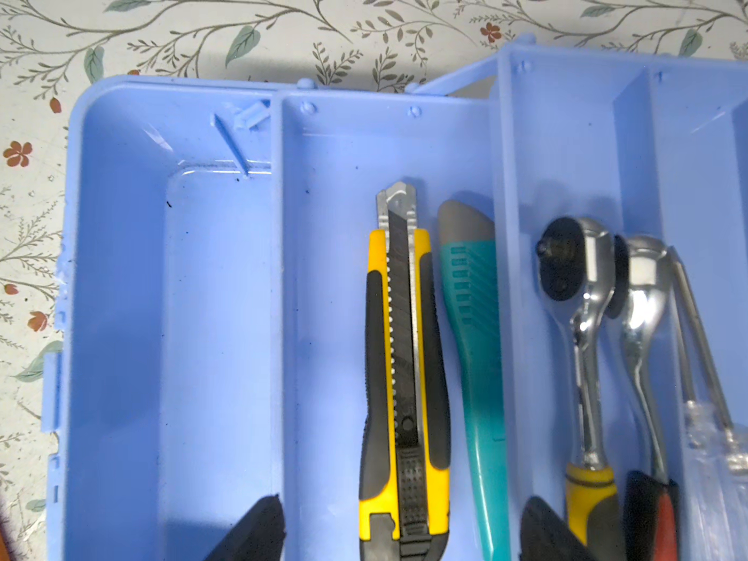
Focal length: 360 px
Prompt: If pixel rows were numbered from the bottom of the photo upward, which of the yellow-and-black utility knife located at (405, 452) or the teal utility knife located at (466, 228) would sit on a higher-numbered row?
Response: The teal utility knife

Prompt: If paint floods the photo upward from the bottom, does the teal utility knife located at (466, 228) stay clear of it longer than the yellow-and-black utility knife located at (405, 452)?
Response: Yes

